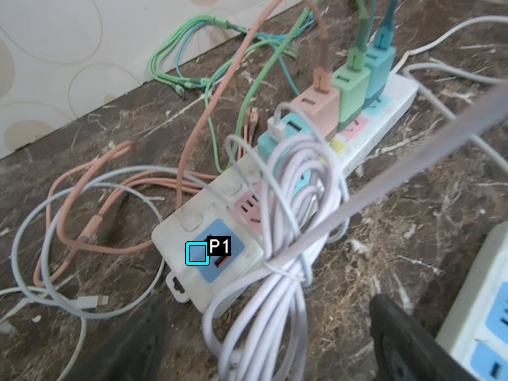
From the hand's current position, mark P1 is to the left.
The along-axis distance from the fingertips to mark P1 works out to 3 in.
